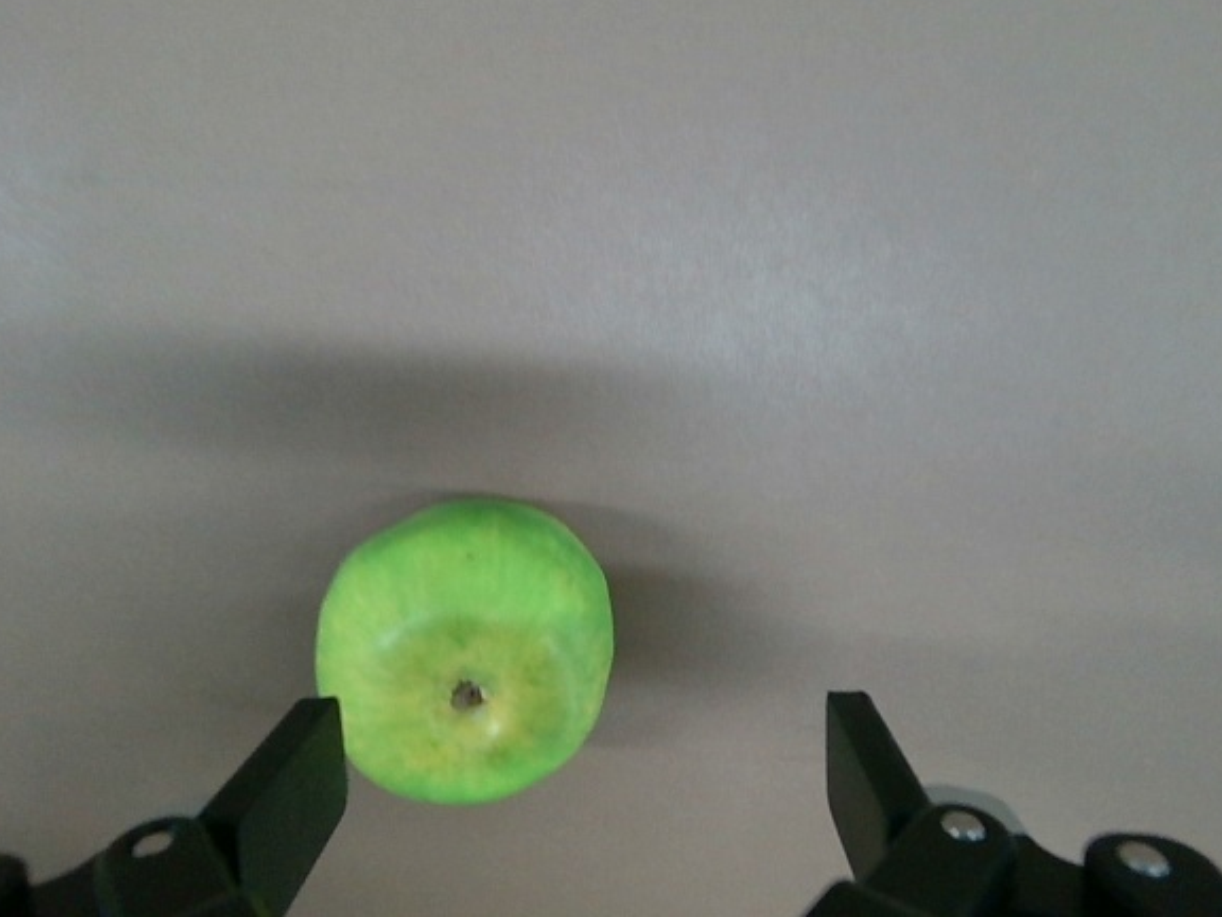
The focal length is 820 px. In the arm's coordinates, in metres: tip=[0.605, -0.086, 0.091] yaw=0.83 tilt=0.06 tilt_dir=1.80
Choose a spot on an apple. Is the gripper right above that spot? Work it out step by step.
Apple: at (467, 635)
Spot straight below the gripper: (589, 633)
Error right in the image ≈ -0.029 m
Error up in the image ≈ 0.005 m
Image right, in the arm's axes = (cos(yaw), sin(yaw)) = (cos(0.83), sin(0.83)) = (0.675, 0.738)
Image up, in the arm's axes = (-sin(yaw), cos(yaw)) = (-0.738, 0.675)
Move = error right * image right + error up * image up = -0.029 * (0.675, 0.738) + 0.005 * (-0.738, 0.675) = (-0.023, -0.018) m
New position = tip + move = (0.605, -0.086) + (-0.023, -0.018) = (0.582, -0.104) m
Length of the move = sqrt((-0.023)^2 + (-0.018)^2) = 0.029 m
Lined up (within 0.02 m)? 0.029 >= 0.02, so no
